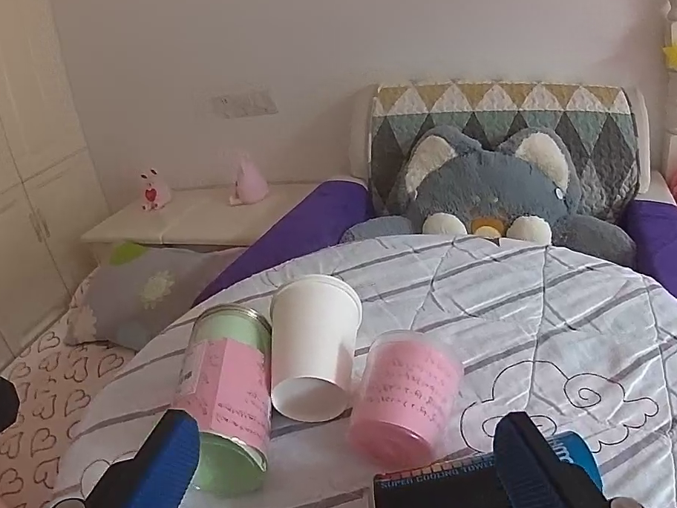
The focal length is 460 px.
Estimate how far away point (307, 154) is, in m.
1.42
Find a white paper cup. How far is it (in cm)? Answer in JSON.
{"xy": [312, 347], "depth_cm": 30.7}
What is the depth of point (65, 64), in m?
1.58
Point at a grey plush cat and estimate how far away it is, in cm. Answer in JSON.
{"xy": [494, 191], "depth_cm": 88.8}
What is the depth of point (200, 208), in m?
1.48
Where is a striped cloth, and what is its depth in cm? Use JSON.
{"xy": [613, 325], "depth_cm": 34.1}
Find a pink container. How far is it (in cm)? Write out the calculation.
Location: (405, 396)
Edge pixels: (357, 390), (451, 416)
Span in pixels = √((451 - 357)² + (416 - 390)²) = 98 px
Actual span ≈ 5.9 cm
Distance from the camera = focal length · actual span / span in pixels = 460 · 5.9 / 98 = 27.7 cm
